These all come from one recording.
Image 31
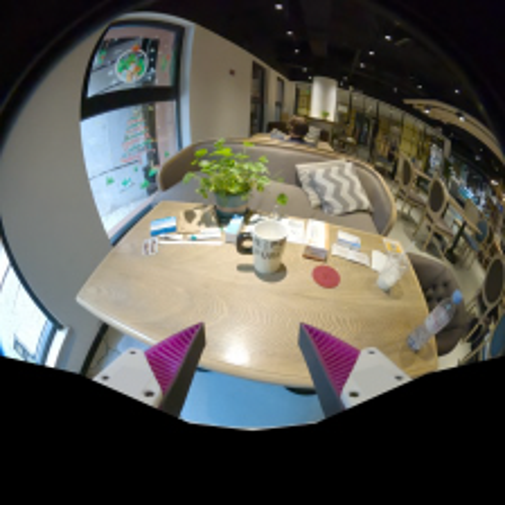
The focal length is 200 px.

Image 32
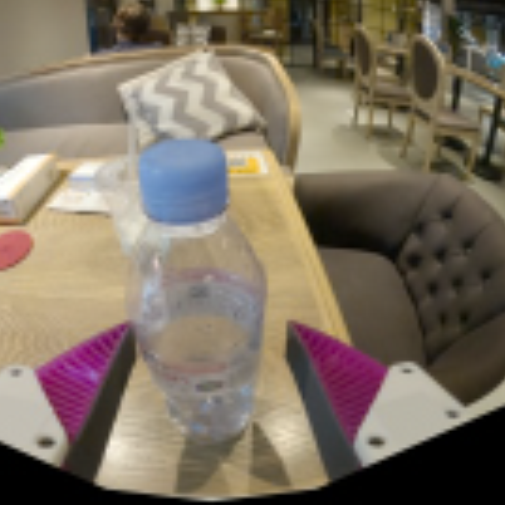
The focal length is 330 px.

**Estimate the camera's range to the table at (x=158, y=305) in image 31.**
~0.46 metres

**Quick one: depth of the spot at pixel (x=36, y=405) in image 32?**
~0.07 metres

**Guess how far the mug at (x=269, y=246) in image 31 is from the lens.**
~0.49 metres

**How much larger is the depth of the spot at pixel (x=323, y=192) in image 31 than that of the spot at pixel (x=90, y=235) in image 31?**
~0.46 metres

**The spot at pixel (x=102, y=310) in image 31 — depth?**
~0.42 metres

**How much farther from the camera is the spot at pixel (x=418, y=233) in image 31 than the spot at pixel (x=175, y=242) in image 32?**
2.09 metres

